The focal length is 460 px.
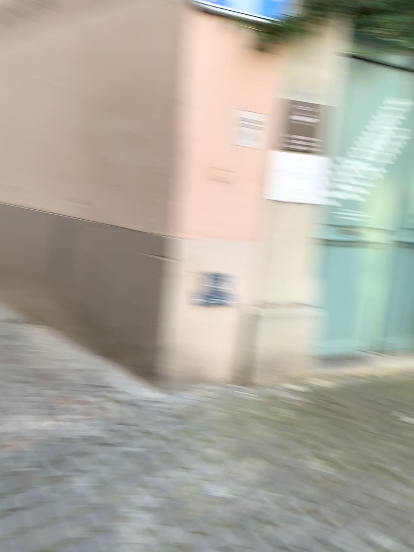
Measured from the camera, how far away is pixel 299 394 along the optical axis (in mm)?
2762

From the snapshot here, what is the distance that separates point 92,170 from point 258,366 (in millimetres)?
1539

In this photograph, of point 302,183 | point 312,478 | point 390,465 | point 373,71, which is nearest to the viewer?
point 312,478

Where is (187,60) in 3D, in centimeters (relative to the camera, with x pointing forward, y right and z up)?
(244, -10, 112)

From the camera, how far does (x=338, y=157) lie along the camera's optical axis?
117 inches

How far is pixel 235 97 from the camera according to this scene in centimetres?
254

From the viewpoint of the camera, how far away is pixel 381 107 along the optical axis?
9.87 feet

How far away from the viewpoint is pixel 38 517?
5.48 ft

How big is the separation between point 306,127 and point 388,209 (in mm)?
906

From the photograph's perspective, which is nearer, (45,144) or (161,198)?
(161,198)

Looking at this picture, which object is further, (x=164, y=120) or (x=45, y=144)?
(x=45, y=144)

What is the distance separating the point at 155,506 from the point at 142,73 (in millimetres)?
2031

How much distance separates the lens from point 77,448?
208cm

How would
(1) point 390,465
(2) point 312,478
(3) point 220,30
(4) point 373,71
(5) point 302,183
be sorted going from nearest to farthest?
(2) point 312,478
(1) point 390,465
(3) point 220,30
(5) point 302,183
(4) point 373,71

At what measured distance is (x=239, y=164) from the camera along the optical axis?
2.62m

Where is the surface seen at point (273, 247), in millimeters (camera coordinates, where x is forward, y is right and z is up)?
(2861, 423, 137)

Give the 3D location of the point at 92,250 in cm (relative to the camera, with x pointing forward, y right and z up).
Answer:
(270, -67, 12)

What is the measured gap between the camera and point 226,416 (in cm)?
245

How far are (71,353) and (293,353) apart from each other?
4.65ft

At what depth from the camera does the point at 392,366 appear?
10.4 feet

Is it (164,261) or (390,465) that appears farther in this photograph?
(164,261)

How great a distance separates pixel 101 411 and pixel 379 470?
1.39m

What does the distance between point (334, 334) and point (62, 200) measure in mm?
1949
